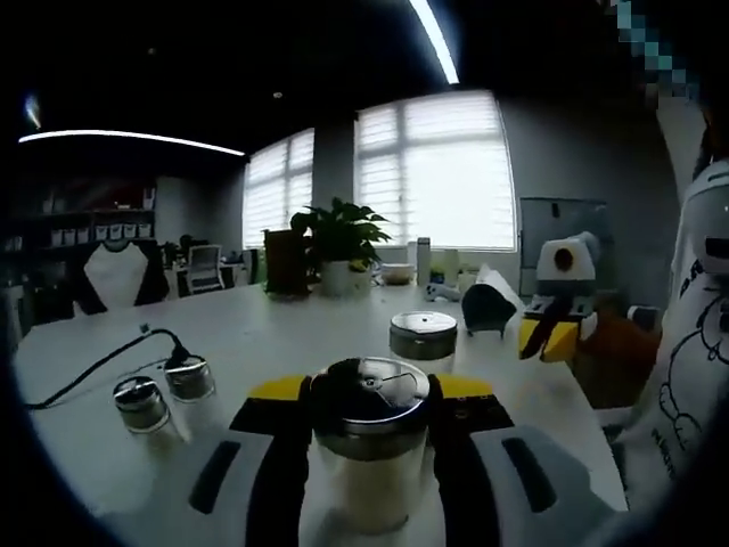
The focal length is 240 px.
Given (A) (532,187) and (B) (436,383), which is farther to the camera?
(A) (532,187)

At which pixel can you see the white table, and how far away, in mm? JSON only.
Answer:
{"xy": [285, 331], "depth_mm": 500}

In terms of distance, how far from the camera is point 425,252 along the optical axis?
43.20 inches

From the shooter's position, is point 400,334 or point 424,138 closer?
point 400,334

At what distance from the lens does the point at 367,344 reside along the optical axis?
44.1cm

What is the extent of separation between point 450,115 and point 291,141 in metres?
2.365

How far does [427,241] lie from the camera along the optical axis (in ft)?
3.585

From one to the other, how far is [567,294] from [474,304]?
0.317 m

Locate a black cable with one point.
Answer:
(91, 370)

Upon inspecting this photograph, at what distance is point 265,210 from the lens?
348.0 centimetres

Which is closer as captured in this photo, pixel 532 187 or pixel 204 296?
pixel 204 296

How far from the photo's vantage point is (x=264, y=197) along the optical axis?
348.1 cm

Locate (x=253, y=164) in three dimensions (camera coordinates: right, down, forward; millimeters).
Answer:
(-2118, -1886, 3586)

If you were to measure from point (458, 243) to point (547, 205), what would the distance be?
967 mm

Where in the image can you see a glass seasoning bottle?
[367,491]

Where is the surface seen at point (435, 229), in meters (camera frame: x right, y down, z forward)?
(0.640, -0.418, 2.354)

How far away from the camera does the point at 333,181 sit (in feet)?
9.151

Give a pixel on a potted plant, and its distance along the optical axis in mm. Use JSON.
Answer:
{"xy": [335, 242], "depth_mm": 879}

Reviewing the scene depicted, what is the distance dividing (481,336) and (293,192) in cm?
331.5

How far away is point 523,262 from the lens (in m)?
1.741

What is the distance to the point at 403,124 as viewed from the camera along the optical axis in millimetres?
2363
